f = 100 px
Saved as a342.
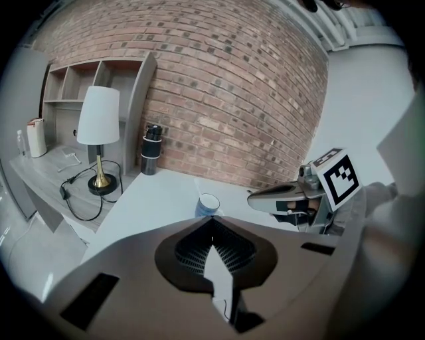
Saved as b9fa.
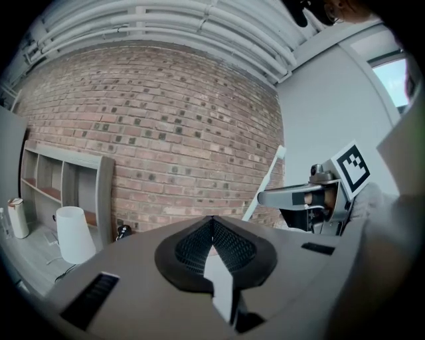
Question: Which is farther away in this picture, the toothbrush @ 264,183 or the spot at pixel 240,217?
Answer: spot at pixel 240,217

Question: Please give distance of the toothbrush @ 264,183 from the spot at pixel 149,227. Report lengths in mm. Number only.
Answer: 618

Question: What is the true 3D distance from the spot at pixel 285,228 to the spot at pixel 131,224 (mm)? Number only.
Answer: 1288

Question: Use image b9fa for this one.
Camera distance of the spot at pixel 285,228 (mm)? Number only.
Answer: 805

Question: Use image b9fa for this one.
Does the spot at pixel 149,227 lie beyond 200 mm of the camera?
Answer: Yep

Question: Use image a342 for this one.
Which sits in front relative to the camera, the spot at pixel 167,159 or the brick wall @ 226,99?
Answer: brick wall @ 226,99

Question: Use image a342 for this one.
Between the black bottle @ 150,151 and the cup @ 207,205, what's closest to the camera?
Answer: cup

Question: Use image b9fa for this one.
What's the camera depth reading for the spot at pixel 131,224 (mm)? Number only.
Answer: 431

